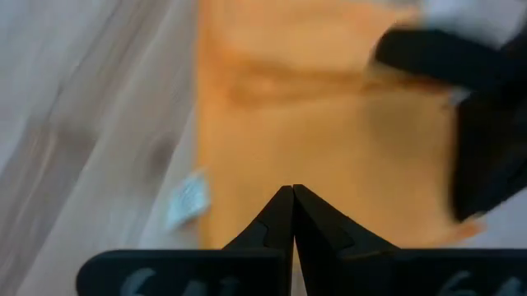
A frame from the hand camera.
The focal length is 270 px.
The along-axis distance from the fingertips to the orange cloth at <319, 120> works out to 0.088 m.
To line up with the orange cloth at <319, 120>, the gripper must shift right.
